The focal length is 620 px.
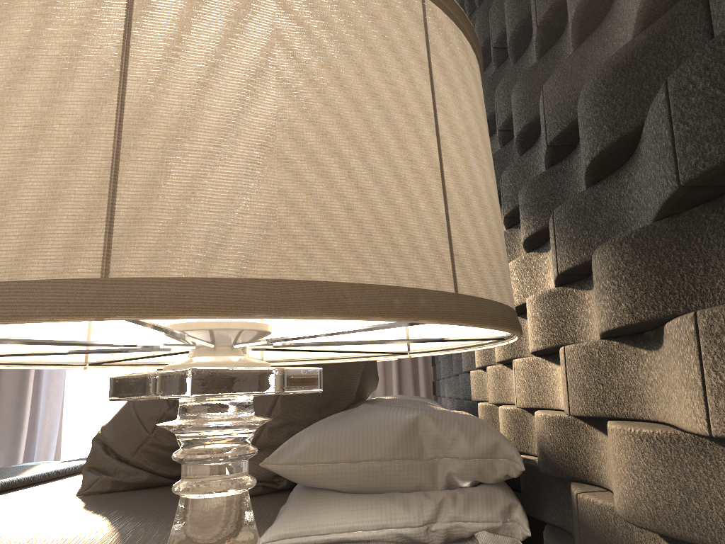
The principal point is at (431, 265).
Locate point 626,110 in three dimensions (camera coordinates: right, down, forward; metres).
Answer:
(0.21, -0.16, 0.66)

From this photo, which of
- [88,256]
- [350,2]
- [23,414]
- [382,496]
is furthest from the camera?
[23,414]

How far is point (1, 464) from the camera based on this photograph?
3.71 meters

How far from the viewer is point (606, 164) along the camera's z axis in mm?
741

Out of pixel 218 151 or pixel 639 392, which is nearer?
pixel 218 151

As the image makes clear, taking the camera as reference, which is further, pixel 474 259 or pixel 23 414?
pixel 23 414

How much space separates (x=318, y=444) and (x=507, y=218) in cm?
60

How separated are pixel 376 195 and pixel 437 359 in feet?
12.2

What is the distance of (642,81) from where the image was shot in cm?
63

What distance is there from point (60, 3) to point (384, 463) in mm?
972

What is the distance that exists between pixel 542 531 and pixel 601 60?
911 mm

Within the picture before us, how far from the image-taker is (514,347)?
54.2 inches

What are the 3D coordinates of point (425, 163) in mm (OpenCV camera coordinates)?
(-3, -58, 351)

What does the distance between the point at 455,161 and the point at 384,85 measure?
0.06 metres

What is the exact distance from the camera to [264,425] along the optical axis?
1.40 meters

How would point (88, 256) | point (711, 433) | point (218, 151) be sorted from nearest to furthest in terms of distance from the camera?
point (88, 256) → point (218, 151) → point (711, 433)

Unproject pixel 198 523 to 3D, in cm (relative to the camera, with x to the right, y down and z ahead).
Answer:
(-16, 18, 43)

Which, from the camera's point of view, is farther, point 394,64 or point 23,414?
point 23,414

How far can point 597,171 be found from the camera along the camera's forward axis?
76 centimetres

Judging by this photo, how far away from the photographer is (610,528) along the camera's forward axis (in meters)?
0.76

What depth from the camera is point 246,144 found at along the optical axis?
0.96ft

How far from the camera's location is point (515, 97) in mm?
1160

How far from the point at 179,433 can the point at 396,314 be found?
0.78ft
